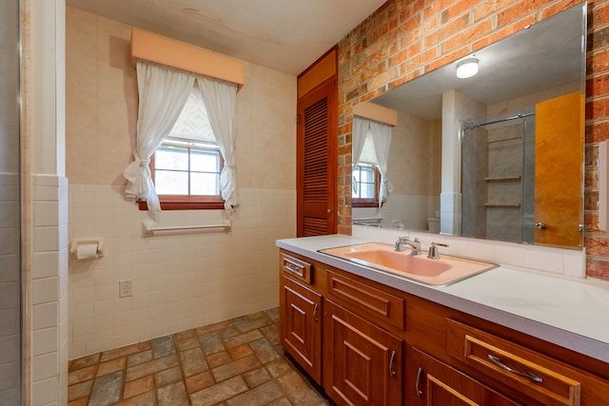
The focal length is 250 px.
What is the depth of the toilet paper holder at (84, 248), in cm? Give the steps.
Endpoints: (69, 249), (103, 248)
Actual size ≈ 23.8 cm
Size in the image = sqrt((103 - 69)^2 + (249 - 248)^2) = 34 px
Depth = focal length * actual size / size in the image = 250 * 23.8 / 34 = 175.0 cm
